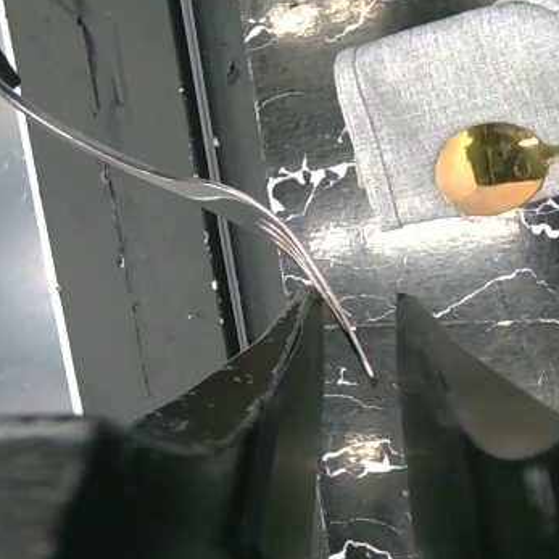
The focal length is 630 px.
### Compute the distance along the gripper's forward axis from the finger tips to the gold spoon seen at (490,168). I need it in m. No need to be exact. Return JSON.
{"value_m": 0.10}

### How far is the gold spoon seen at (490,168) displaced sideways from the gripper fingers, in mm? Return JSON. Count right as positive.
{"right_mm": 55}

